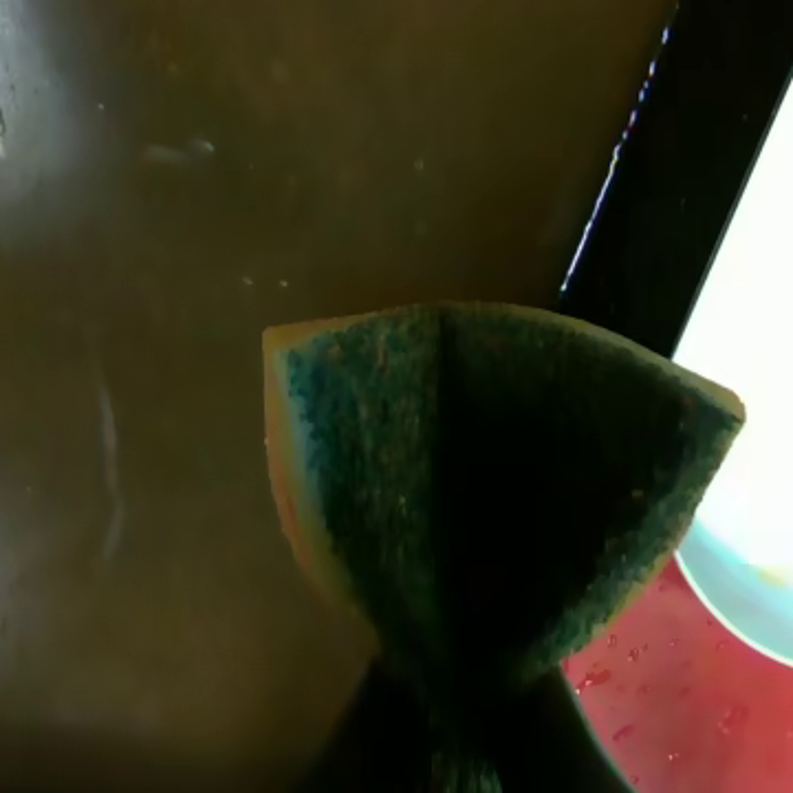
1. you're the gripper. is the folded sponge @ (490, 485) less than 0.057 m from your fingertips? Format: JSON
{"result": true}
